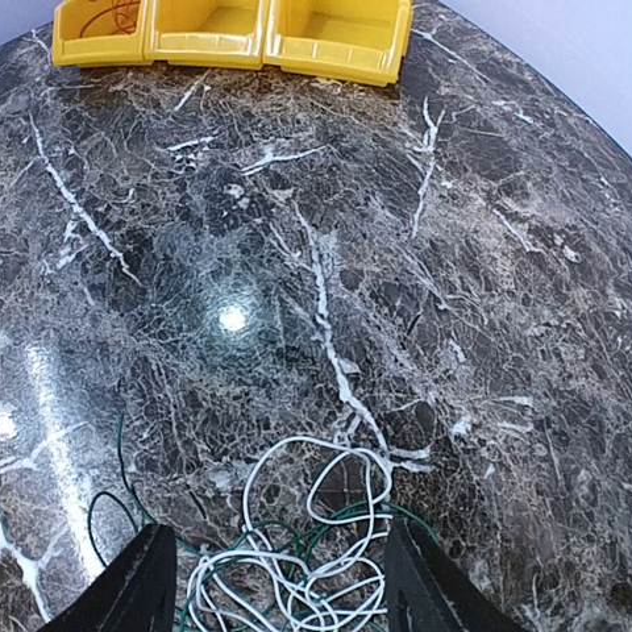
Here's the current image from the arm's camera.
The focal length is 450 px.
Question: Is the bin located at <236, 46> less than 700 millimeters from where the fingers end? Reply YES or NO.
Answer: YES

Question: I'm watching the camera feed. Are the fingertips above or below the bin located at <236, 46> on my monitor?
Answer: below

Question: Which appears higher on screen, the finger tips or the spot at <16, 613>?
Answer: the finger tips

